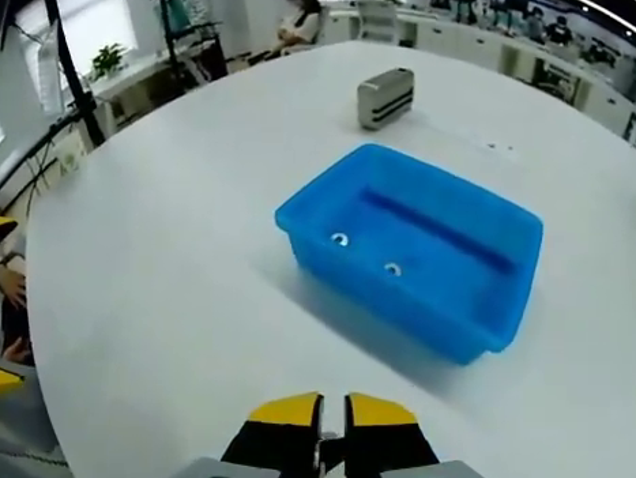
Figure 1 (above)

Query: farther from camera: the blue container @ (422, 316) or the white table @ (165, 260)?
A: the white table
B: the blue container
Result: A
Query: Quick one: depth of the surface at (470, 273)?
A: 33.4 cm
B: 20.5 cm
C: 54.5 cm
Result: B
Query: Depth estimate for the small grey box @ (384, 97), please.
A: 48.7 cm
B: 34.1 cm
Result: B
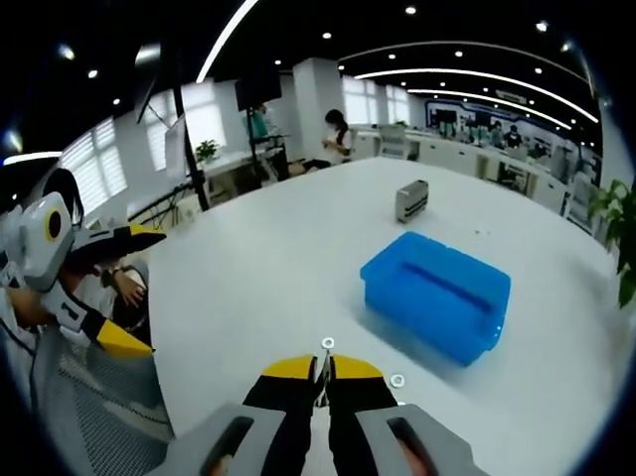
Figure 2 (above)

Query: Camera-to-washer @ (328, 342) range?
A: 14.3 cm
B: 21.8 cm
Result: B
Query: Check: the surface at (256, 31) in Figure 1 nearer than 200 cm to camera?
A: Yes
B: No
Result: B
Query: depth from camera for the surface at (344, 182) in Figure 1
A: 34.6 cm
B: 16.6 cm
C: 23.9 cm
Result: C
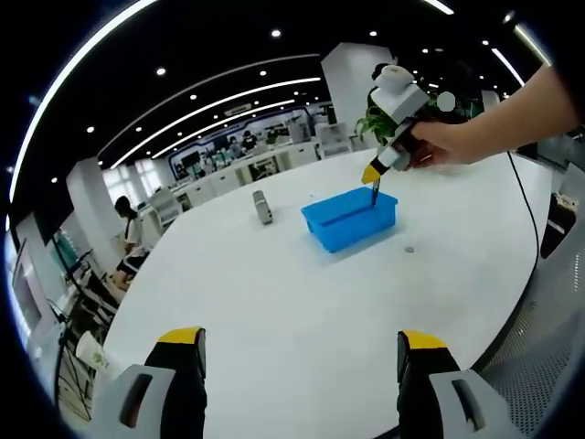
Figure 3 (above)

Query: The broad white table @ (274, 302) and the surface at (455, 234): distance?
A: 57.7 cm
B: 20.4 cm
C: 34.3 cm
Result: C
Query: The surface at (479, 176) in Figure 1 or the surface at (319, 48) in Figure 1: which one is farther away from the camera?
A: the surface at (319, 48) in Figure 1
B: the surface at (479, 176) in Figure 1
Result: A
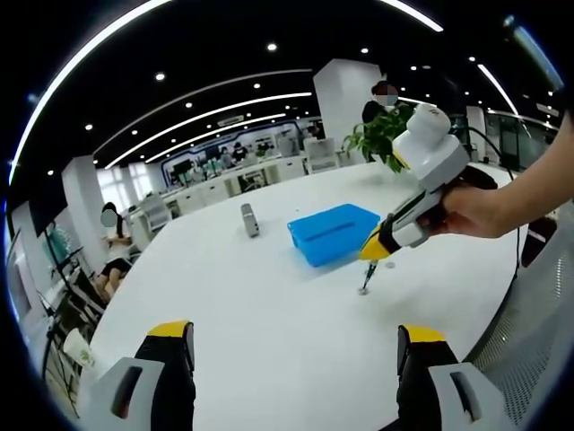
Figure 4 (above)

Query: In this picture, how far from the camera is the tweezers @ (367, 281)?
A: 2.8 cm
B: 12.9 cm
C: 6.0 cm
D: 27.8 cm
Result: D
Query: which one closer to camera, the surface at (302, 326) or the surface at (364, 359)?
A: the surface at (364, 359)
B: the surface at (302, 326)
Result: A
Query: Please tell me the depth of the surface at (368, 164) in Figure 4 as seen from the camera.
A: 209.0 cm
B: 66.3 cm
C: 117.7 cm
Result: C
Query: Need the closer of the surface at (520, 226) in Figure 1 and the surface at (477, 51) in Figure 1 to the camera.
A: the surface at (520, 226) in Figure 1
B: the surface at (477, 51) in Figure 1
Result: A
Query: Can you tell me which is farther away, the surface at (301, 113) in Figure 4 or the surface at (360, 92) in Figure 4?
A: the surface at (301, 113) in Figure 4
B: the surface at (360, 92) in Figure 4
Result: A
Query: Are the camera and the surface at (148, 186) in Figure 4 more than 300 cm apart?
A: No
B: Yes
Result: B
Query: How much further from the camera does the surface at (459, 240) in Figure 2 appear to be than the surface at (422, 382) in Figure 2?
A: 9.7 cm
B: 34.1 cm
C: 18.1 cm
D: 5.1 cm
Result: C
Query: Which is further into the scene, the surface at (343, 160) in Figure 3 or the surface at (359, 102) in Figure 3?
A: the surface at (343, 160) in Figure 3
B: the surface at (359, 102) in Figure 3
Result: B
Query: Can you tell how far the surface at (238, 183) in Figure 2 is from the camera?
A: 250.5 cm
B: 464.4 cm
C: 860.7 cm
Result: A
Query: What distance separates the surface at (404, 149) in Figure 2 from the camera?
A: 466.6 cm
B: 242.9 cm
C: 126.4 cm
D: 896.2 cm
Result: B
